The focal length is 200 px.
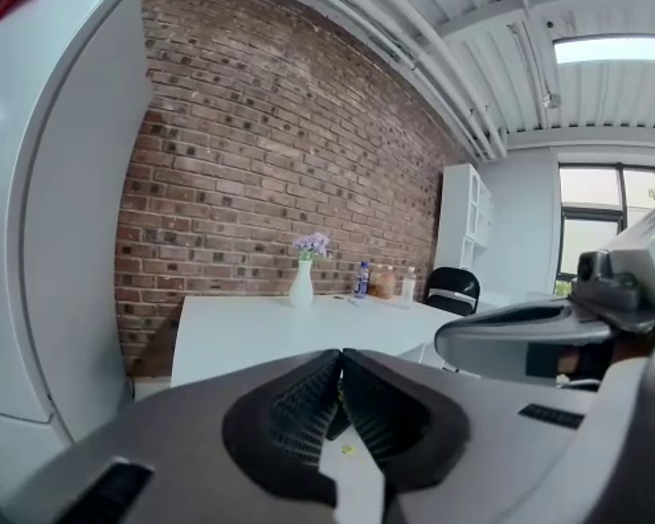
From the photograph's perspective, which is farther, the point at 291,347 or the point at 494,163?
the point at 494,163

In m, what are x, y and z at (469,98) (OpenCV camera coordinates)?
(1.311, -1.533, 1.273)

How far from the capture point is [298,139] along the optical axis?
0.894 m

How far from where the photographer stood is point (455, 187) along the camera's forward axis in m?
1.515

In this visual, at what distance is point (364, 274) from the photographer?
1.127 metres

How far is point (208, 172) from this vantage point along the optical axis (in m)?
0.712

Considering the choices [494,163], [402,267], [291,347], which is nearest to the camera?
[291,347]

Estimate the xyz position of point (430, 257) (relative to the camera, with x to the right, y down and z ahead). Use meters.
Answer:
(0.966, -0.038, 1.734)

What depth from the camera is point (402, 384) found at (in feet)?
0.206

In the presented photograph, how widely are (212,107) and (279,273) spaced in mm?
809

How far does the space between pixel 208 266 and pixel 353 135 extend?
3.486 ft

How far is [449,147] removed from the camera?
5.814 ft

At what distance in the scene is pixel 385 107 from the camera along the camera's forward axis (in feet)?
3.870

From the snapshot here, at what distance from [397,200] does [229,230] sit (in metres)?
1.129

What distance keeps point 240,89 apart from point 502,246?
2980mm

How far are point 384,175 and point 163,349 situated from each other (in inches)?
61.54

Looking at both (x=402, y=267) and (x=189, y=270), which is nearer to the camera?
(x=189, y=270)

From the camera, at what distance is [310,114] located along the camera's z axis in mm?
900

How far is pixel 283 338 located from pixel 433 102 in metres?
2.307

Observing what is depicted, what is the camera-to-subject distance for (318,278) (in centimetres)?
108.4

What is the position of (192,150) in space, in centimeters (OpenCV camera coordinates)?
(-55.0, -44.1, 65.8)

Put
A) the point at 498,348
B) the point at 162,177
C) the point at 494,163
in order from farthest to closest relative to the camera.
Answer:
the point at 494,163
the point at 162,177
the point at 498,348

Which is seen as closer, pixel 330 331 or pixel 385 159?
pixel 330 331
